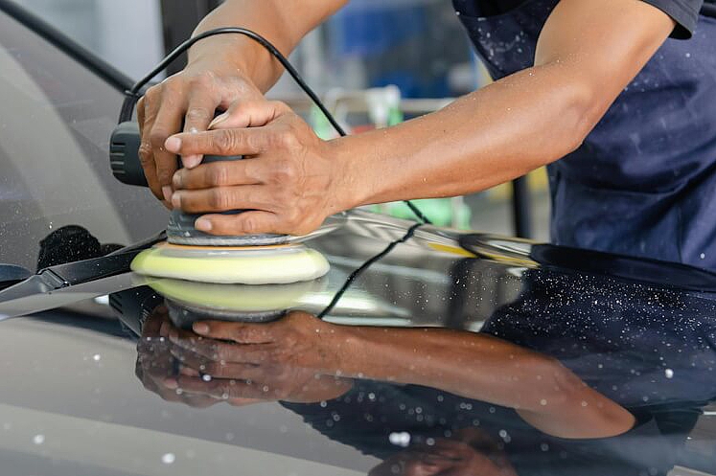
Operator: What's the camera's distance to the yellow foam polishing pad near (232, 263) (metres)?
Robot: Its depth is about 1.236 metres.
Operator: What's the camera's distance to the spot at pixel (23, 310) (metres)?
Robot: Its depth is about 1.159 metres.
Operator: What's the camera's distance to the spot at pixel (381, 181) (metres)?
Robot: Its depth is about 1.269 metres.
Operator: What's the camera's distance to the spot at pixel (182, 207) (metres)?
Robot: Its depth is about 1.262 metres.
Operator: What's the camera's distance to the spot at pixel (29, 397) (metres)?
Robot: Its depth is about 1.027 metres.
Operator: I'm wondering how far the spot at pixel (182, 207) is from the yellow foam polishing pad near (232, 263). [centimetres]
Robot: Close to 7.1 centimetres.
